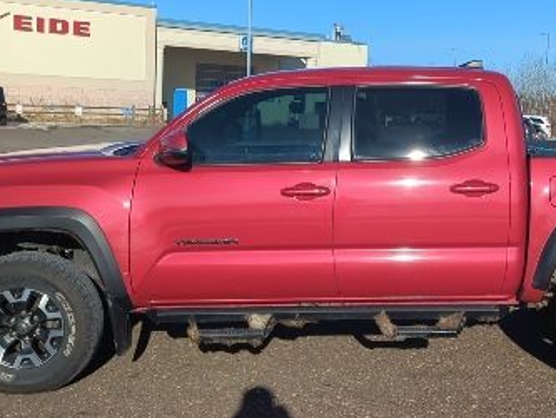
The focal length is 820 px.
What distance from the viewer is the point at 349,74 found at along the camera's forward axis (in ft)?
15.9

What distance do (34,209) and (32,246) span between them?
0.43 meters

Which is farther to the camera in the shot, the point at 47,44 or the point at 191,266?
the point at 47,44

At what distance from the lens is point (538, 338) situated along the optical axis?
5680 millimetres

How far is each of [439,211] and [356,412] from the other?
1.18m

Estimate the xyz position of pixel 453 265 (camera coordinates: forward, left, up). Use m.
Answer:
(4.56, -0.99, -0.32)

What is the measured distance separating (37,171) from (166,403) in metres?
1.50

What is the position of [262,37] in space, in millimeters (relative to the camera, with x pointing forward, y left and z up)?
(56567, 1007, 11850)

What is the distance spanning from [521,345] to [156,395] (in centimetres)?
248

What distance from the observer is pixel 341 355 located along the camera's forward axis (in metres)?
5.37

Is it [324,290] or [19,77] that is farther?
[19,77]

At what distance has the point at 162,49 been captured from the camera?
53369 mm

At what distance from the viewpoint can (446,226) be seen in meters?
4.53

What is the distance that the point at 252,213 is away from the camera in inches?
181

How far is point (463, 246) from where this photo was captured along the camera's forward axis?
4559 millimetres

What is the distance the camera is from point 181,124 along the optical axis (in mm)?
4798

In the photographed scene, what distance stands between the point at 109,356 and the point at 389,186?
7.42ft

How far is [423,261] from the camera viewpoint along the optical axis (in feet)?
15.0

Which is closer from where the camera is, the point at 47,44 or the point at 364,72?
the point at 364,72

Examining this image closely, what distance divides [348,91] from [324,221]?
81cm

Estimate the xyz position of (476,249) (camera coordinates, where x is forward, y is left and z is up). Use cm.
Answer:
(455, -113, -23)
